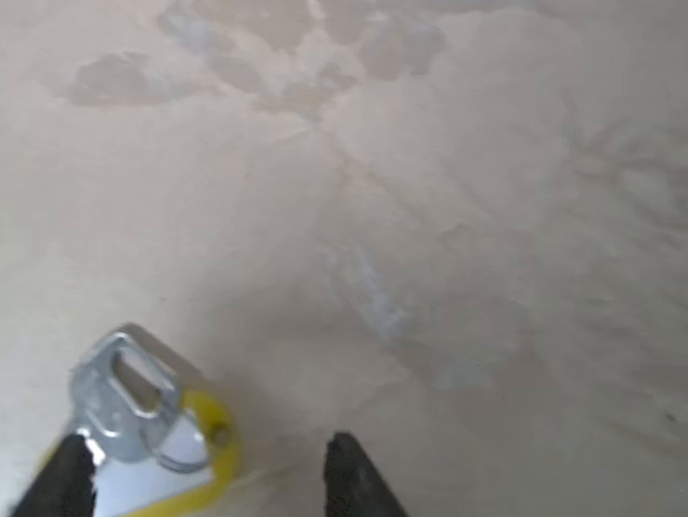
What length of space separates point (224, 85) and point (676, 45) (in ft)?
0.34

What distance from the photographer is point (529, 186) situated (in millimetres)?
140

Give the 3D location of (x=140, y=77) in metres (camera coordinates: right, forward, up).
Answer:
(-0.051, 0.129, 0.042)

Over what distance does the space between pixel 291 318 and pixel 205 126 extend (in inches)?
1.86

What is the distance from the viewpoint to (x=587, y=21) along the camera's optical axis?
14.3 centimetres

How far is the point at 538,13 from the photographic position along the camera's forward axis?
0.14m

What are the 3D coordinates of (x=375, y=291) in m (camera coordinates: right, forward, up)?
(0.006, 0.135, -0.006)

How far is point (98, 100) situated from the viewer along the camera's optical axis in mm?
127

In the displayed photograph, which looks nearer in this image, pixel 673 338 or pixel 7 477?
pixel 7 477

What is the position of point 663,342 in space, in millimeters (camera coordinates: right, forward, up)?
(65, 143, -15)

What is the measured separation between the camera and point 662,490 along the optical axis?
0.14 meters

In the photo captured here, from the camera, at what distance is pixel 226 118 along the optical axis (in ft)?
0.43

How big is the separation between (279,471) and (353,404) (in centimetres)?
2.1

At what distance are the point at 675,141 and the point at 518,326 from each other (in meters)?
0.05

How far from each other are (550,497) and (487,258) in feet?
0.15

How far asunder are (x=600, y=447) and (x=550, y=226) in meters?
0.04

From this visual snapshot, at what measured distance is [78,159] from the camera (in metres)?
0.13

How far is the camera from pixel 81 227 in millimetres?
126

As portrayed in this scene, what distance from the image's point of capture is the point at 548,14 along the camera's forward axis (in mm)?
142
